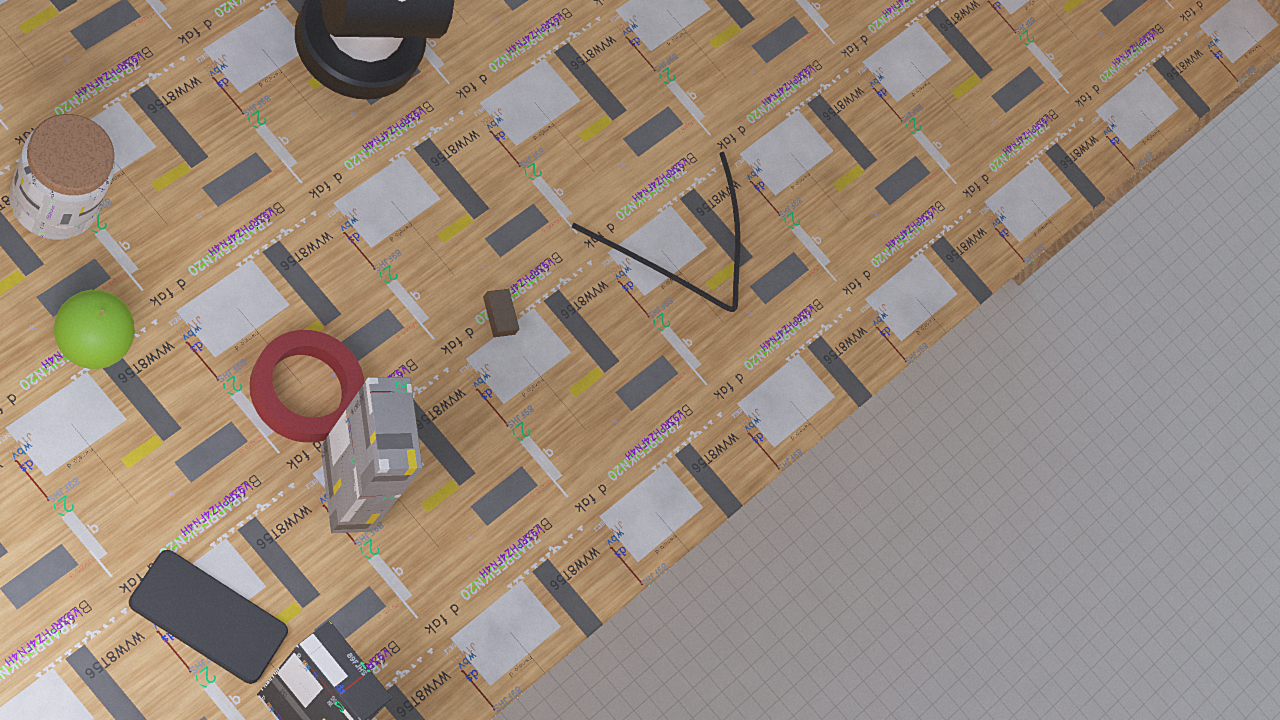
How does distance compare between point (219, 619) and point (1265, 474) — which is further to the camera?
point (1265, 474)

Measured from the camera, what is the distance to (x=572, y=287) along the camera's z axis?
112.09 inches

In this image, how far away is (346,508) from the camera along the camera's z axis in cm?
259.6

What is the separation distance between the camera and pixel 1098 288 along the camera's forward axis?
4.029 metres

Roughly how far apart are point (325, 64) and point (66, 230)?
33.7cm

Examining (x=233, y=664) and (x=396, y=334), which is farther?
(x=396, y=334)

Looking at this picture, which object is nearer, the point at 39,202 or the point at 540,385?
the point at 39,202

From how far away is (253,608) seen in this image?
2.584m

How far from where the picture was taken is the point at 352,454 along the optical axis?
2.573m

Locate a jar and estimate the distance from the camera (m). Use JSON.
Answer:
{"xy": [62, 176], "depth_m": 2.570}

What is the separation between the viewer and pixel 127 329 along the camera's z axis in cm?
259.2

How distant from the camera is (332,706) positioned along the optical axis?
2.438 metres

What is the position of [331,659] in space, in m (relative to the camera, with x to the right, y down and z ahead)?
(-0.276, 0.268, 2.420)

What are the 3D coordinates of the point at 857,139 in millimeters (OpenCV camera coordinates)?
(245, -248, 3046)

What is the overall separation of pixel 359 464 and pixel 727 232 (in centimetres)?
57.9

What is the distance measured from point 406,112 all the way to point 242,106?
0.176 meters

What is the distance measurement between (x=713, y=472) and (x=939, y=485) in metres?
1.041

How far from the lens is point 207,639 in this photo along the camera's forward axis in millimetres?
2557
